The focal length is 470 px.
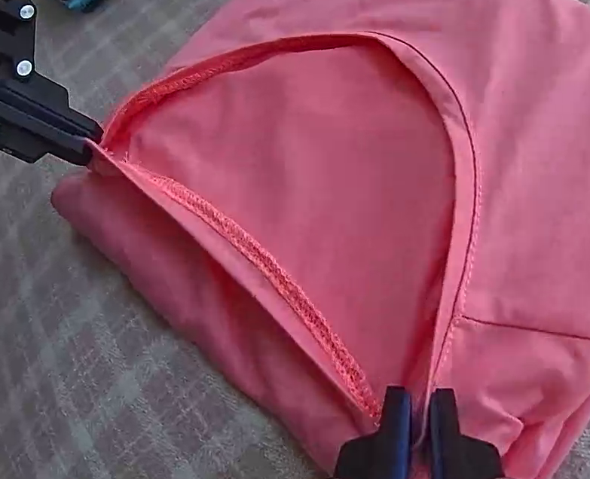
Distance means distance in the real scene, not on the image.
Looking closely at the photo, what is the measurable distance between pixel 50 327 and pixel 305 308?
0.150 metres

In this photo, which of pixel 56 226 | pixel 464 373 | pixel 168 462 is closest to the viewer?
pixel 464 373

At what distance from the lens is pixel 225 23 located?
0.221 m

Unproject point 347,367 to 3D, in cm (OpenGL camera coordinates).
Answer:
(1.4, -3.6, -12.6)

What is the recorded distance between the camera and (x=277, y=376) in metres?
0.142

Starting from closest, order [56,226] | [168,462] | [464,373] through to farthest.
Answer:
[464,373] → [168,462] → [56,226]

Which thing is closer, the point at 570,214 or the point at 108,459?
the point at 570,214

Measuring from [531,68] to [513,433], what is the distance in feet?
0.412

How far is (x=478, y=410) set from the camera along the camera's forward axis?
109 mm

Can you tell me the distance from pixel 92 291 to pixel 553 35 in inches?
8.94

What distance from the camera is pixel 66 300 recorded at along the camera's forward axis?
0.210m

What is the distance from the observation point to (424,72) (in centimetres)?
15.1

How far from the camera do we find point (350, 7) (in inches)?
7.61

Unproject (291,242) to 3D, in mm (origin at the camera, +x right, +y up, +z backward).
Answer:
(-1, -1, -148)

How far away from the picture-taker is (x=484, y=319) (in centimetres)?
11.7

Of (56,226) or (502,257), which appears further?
(56,226)

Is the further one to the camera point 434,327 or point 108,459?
point 108,459

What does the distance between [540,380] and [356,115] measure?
0.106 metres

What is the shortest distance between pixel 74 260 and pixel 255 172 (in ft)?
0.388

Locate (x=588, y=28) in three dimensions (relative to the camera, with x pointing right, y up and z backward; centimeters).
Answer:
(11.1, 9.0, -14.5)

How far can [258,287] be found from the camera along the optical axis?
0.458 ft

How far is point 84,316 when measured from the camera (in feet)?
0.662

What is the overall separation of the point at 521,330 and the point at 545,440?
1.33 inches
